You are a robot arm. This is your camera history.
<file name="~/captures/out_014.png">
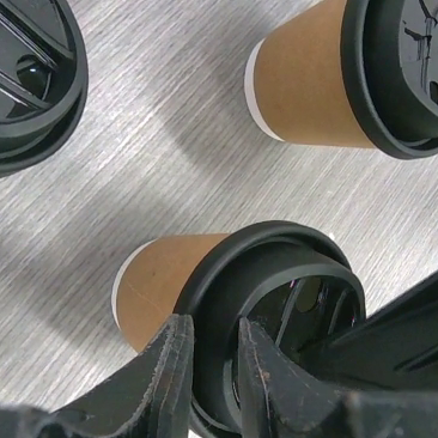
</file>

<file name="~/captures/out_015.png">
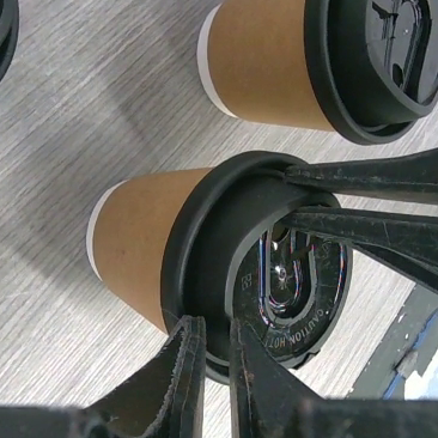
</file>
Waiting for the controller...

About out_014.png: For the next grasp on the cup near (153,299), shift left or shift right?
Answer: Pretty sure it's left.
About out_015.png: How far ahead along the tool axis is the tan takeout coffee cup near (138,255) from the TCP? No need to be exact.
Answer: The tan takeout coffee cup near (138,255) is 1 inch ahead.
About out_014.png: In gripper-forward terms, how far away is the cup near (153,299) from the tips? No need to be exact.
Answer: It's 1 inch.
